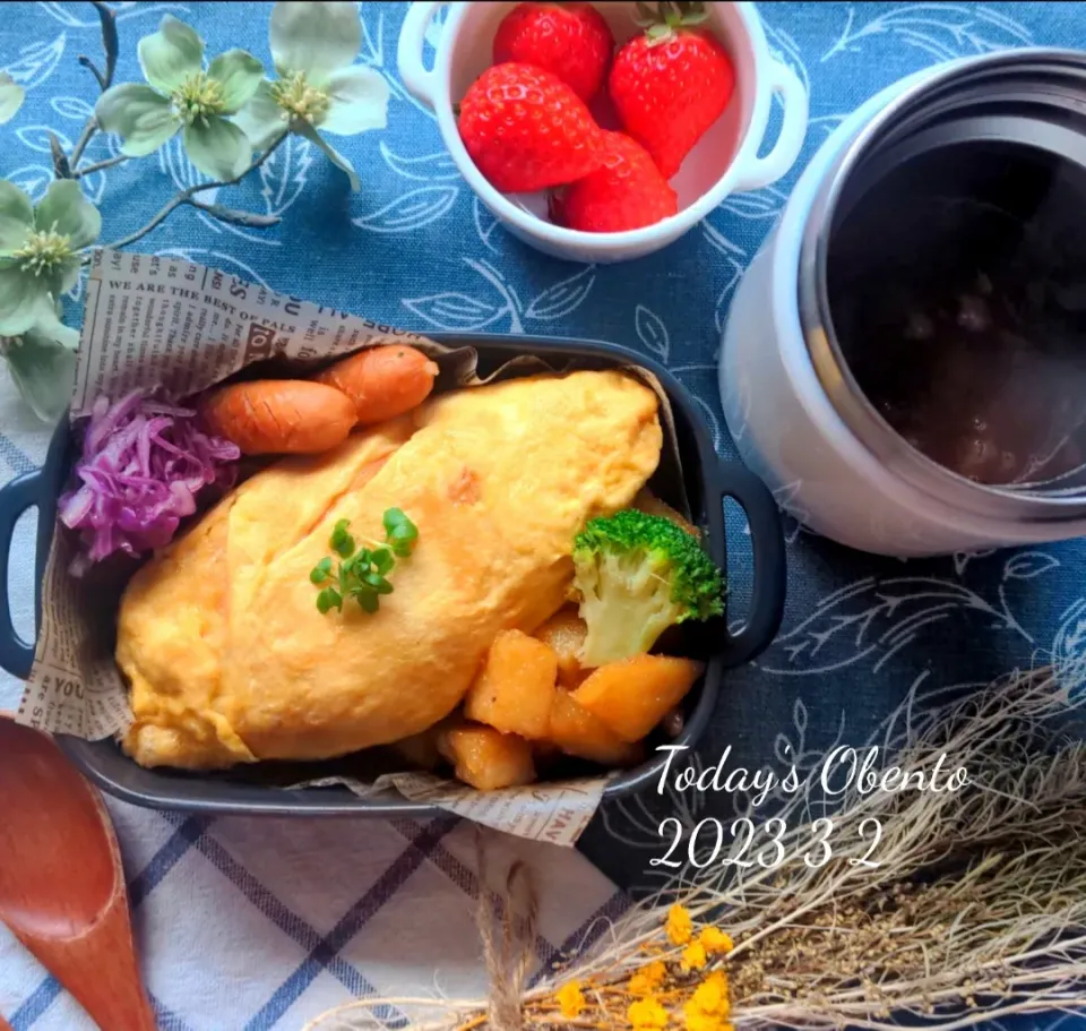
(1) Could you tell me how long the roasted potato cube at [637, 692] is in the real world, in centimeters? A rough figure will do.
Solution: 3
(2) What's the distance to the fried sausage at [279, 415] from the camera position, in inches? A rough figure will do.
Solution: 16
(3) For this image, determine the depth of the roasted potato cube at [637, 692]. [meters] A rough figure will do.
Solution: 0.40
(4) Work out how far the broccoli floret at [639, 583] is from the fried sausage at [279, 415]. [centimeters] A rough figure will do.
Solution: 10
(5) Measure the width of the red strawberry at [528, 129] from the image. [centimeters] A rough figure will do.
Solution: 3
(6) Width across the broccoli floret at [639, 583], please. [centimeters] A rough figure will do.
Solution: 3
